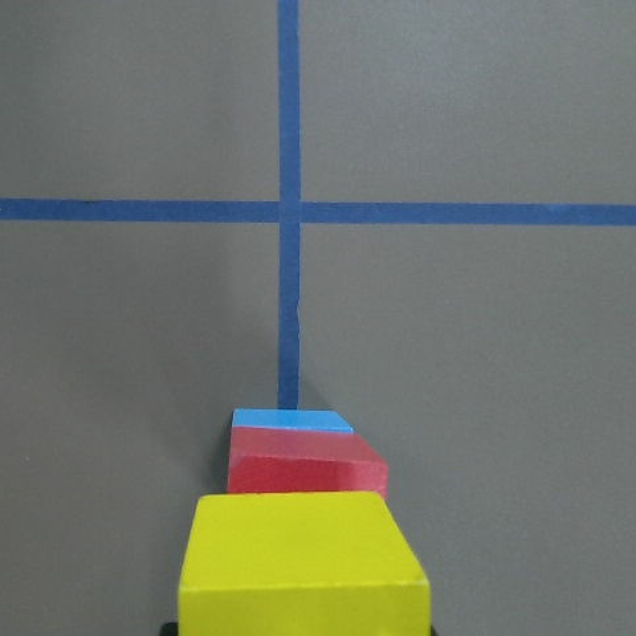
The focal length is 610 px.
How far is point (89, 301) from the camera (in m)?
0.290
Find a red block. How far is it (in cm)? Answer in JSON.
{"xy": [272, 460], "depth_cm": 19.3}
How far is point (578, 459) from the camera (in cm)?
29.2
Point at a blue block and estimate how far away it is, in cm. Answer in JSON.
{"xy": [260, 418], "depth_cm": 26.6}
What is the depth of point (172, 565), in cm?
29.0
